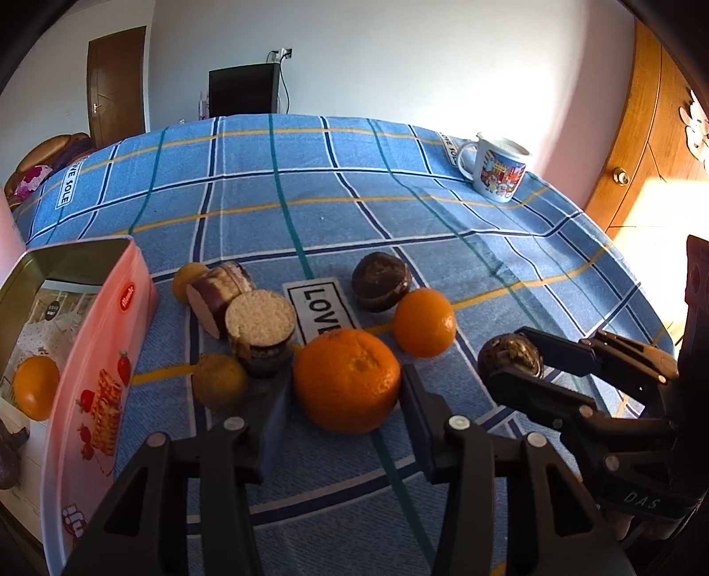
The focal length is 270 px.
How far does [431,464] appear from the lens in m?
0.064

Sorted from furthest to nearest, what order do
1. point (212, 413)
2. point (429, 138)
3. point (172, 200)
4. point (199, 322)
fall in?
1. point (429, 138)
2. point (172, 200)
3. point (199, 322)
4. point (212, 413)

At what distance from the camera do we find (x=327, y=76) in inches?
41.69

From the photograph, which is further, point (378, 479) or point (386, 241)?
point (386, 241)

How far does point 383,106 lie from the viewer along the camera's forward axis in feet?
3.382

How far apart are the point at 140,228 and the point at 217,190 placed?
0.094 metres

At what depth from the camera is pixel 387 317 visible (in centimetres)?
16.4

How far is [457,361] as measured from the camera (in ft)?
0.495

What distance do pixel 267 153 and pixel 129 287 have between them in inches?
10.04

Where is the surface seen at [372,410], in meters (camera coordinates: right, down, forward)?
(0.010, 0.040, 0.096)

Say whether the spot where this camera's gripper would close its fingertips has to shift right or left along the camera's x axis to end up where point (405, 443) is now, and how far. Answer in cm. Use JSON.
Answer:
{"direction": "right", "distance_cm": 2.7}

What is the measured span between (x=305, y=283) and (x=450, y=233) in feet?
0.518

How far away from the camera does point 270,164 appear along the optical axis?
0.288m

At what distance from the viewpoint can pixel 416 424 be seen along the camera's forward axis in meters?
0.084

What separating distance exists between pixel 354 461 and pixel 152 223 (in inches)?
9.95

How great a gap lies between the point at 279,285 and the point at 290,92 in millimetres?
1652

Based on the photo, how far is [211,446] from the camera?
0.204 ft

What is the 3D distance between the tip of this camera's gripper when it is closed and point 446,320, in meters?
0.058

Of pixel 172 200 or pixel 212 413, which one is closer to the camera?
pixel 212 413

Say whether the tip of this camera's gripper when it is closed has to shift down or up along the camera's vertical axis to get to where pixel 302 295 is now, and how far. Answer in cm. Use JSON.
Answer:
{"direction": "up", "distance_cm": 3.9}

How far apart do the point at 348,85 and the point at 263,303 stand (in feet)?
4.688

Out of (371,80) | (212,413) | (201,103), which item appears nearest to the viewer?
(212,413)

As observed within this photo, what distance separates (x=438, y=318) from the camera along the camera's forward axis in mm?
134

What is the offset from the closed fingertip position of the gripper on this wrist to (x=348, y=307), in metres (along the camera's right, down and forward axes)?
(0.001, -0.032, 0.036)

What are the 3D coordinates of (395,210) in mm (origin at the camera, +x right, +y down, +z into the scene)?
(50, -95, 264)

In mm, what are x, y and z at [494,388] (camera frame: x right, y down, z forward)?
(67, 39, 105)
